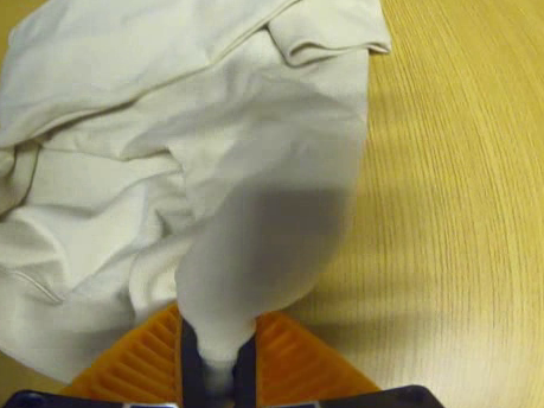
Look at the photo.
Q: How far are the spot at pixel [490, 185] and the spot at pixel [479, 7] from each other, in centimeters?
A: 19 centimeters
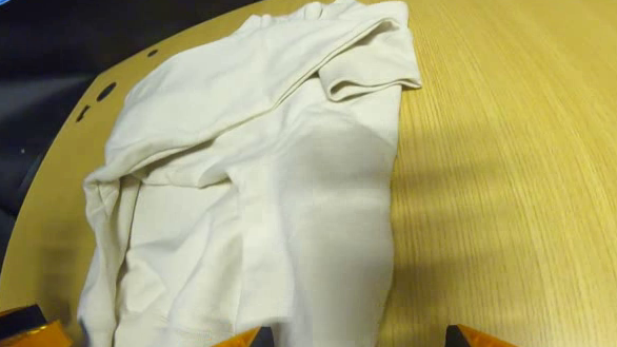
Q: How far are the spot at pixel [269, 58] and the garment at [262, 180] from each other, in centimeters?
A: 18 centimeters
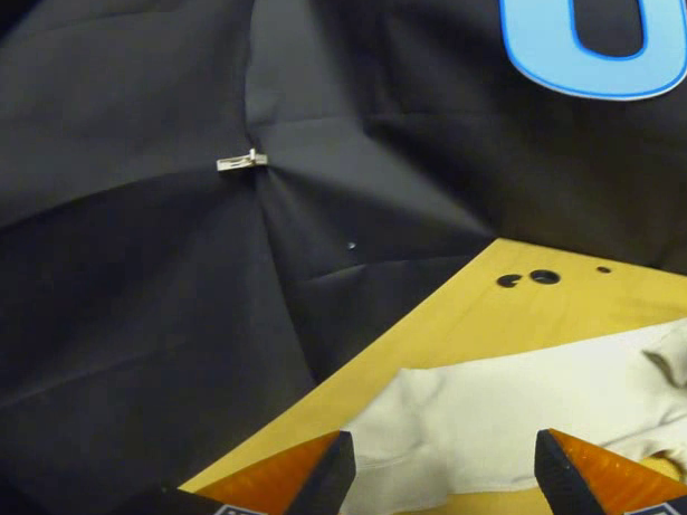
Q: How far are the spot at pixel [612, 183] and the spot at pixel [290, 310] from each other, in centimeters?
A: 67 centimeters
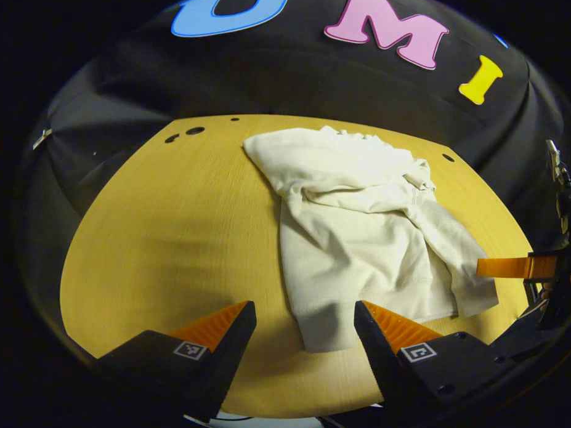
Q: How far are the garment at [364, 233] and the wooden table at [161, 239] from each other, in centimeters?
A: 27 centimeters
